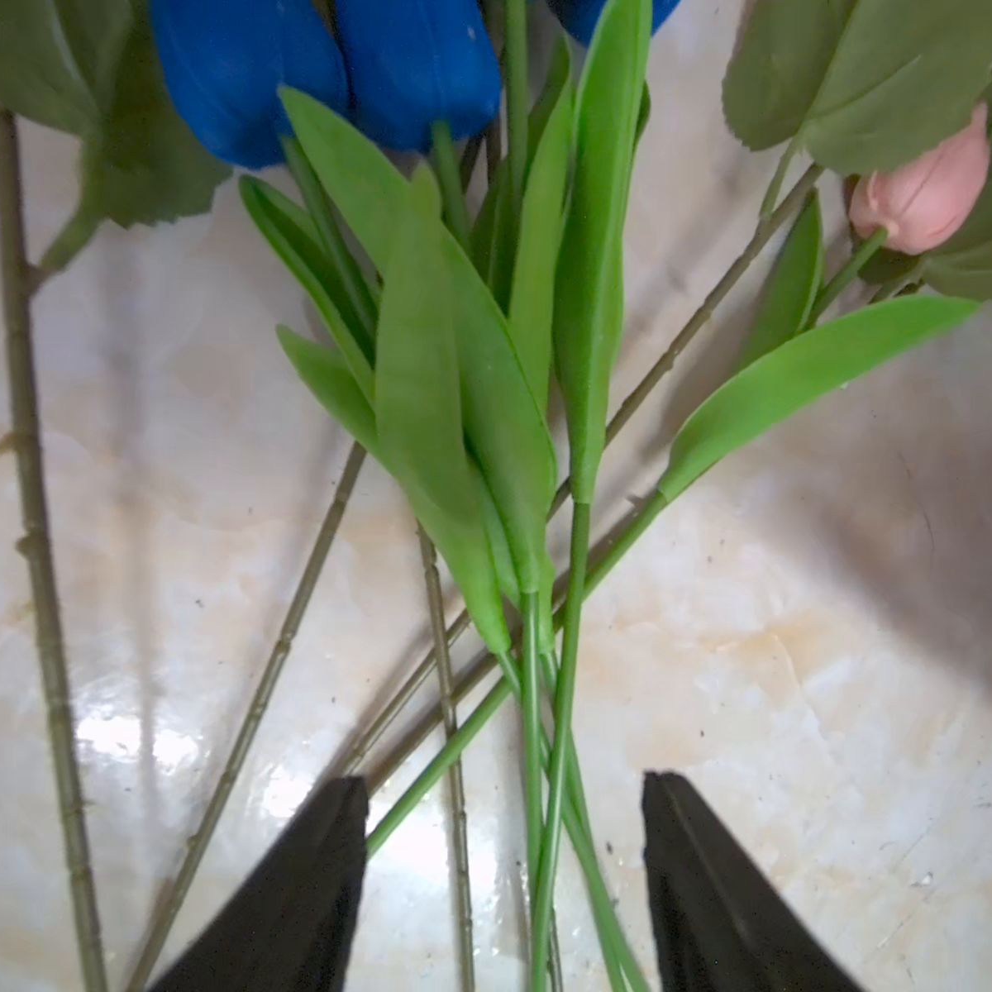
Check the distance from my fingertips to the pink tulip. Round it. -> Approximately 0.21 m.
